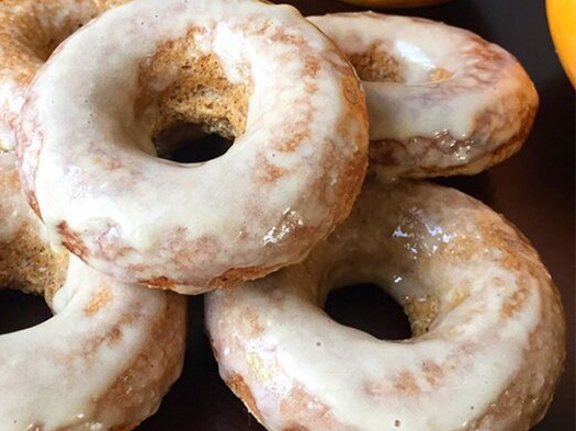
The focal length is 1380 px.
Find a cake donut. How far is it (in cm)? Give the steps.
Pixel: (433, 93)
Opposite edges: (311, 16), (519, 148)
Span in the image = √((519 - 311)² + (148 - 16)²) = 246 px
Actual span ≈ 6.7 cm
Distance from the camera = focal length · actual span / span in the image = 1380 · 6.7 / 246 = 37.6 cm
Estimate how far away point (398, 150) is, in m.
0.367
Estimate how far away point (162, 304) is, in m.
0.346
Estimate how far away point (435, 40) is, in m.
0.397
